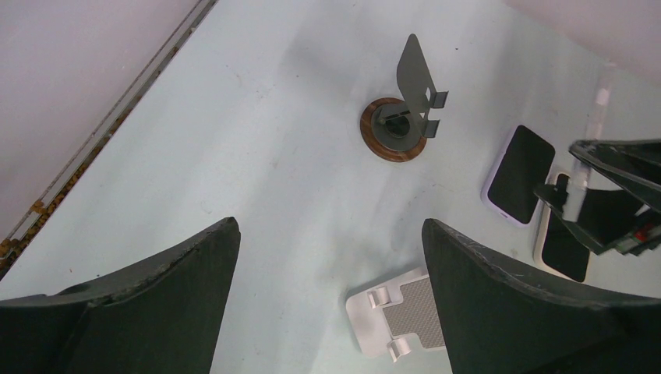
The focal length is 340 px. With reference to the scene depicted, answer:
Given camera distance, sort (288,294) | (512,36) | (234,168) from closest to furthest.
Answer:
(288,294) < (234,168) < (512,36)

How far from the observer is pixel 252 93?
0.42m

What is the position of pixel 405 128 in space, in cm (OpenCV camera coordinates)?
(9.5, -7.8, 43.9)

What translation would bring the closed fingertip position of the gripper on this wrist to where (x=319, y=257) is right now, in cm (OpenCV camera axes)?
(-1.2, 6.1, 22.8)

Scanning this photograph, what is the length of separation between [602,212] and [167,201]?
44.4 centimetres

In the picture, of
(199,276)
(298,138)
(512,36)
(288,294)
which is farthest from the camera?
(512,36)

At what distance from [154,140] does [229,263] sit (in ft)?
0.97

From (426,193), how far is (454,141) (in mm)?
95

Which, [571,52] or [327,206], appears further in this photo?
[571,52]

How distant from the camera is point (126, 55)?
392 millimetres

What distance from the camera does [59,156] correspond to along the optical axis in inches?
14.24

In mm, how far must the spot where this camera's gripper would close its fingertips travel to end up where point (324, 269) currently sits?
237

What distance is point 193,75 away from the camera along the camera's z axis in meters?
0.41

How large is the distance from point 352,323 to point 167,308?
0.977 ft

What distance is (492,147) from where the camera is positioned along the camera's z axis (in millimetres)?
480

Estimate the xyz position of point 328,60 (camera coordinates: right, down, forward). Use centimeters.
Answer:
(-0.6, -17.6, 46.2)

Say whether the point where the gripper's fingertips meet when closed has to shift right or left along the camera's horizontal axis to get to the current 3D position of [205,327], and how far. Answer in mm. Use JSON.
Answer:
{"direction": "left", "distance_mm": 41}

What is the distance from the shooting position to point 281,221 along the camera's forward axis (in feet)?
1.24

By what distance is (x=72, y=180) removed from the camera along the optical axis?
0.37 m

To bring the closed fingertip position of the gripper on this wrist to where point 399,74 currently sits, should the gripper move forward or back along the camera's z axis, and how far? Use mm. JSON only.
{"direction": "forward", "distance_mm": 172}

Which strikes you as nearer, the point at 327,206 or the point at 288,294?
the point at 288,294

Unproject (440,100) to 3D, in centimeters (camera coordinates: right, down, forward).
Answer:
(12.7, -10.4, 39.6)

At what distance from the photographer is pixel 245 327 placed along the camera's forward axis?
339mm

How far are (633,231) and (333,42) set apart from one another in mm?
404

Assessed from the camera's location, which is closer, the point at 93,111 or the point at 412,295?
the point at 412,295

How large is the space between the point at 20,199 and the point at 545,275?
45.2 centimetres

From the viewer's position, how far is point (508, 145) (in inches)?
18.72
